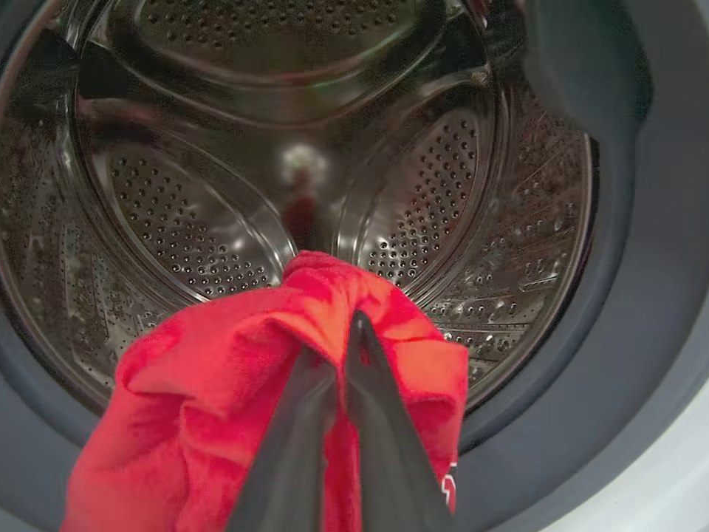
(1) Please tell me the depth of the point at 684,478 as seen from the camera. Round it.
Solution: 16 cm
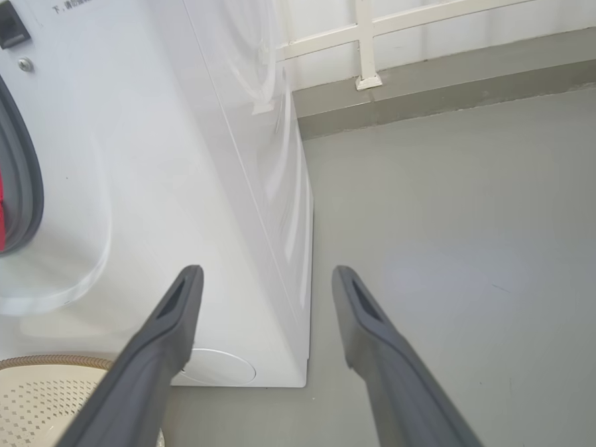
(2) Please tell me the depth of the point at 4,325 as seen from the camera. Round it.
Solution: 35 cm
